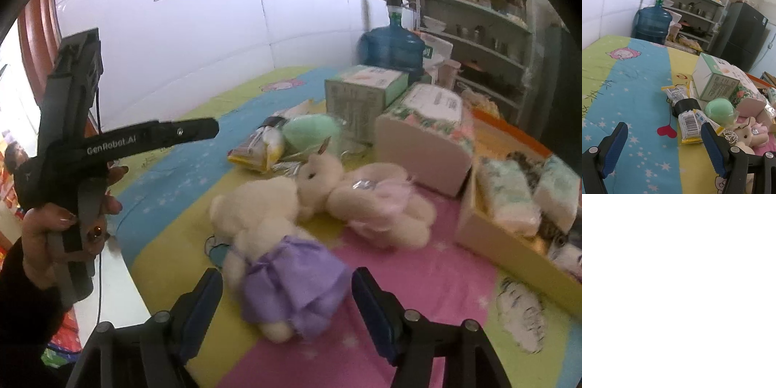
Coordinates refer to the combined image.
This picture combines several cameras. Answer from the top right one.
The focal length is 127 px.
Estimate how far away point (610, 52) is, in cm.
29.4
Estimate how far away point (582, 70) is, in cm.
21.3
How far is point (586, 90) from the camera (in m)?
0.178
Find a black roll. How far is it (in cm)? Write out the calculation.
Position in the image: (686, 106)
Edge pixels: (672, 111), (698, 102)
Span in the image = sqrt((698 - 672)^2 + (111 - 102)^2) = 28 px
Physical span ≈ 4.1 cm
Depth = focal length * physical span / span in the image = 127 * 4.1 / 28 = 18.6 cm
